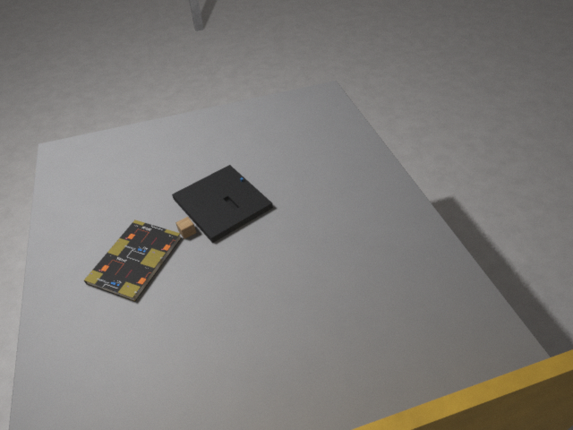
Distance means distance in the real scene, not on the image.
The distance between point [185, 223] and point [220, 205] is 3.8in.
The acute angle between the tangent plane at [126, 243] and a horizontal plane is 0 deg.
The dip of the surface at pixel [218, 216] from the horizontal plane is 0 deg.
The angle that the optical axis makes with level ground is 47 deg.
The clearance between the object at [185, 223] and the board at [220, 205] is 0.4in.
